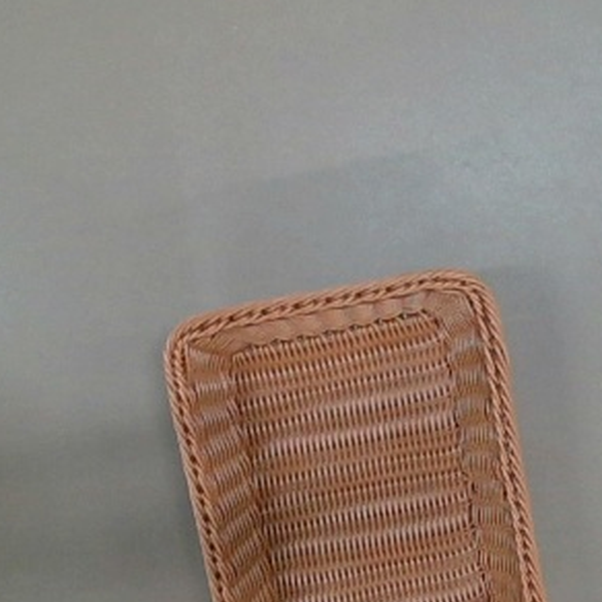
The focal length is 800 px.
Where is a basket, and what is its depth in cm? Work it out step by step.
Position in the image: (343, 417)
Endpoints: (201, 539), (524, 482)
Apparent size = sqrt((524 - 201)**2 + (539 - 482)**2) = 328 px
Real size ~ 23.9 cm
Depth = focal length * real size / apparent size = 800 * 23.9 / 328 = 58.3 cm
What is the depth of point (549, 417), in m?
0.629
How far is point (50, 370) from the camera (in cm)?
63.7
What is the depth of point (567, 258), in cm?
61.5
